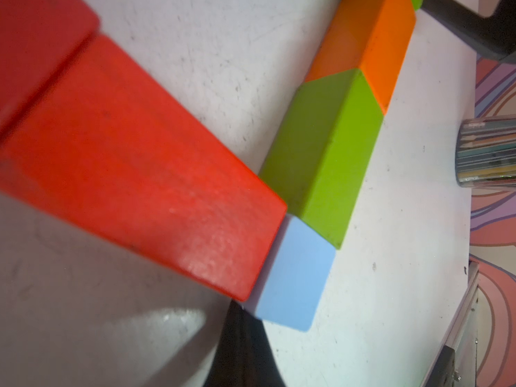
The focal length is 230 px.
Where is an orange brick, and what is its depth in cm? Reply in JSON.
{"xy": [368, 34], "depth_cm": 9.5}
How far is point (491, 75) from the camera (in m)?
0.369
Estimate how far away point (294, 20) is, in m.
0.102
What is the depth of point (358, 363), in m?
0.166
